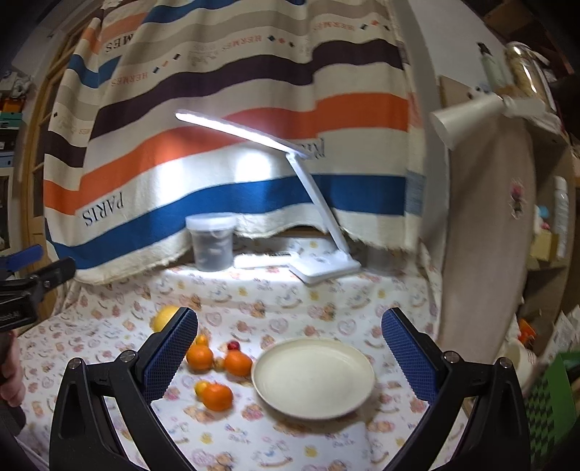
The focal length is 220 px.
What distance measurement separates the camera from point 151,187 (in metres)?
0.354

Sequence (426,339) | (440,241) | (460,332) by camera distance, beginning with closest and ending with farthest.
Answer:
(426,339), (460,332), (440,241)

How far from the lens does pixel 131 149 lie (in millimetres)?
338

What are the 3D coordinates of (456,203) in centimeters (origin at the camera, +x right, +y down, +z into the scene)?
(31.6, -7.7, 33.3)

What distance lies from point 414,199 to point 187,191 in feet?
1.375

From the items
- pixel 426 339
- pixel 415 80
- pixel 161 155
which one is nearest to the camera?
pixel 426 339

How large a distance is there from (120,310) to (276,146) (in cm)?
52.3

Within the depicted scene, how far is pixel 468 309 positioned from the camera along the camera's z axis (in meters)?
0.281

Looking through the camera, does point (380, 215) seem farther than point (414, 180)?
Yes

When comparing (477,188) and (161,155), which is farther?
(161,155)

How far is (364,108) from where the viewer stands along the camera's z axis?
0.294 metres

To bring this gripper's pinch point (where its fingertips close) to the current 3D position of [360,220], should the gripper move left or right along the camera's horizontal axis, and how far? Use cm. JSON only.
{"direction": "right", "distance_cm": 11.6}

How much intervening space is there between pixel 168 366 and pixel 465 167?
1.532 ft

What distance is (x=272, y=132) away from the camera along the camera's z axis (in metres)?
0.382

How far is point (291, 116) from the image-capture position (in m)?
0.404

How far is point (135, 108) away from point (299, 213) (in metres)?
0.442

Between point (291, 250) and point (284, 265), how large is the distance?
61 mm

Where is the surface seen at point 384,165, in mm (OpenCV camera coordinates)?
(147, -122, 308)

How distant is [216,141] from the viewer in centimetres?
40.9

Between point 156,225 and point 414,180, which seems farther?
point 156,225

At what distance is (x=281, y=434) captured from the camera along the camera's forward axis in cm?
21.1

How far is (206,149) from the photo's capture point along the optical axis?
41.8 cm

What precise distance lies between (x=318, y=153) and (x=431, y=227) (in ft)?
0.923

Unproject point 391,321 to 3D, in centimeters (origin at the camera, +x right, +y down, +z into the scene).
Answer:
(4.9, 3.7, 9.5)

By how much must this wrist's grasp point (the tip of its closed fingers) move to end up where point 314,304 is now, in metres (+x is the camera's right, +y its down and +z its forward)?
(0.045, 0.076, 0.273)

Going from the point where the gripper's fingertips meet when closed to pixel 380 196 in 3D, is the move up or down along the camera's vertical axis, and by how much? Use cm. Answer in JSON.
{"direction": "up", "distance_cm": 11.1}

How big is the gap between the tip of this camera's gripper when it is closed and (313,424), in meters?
0.233
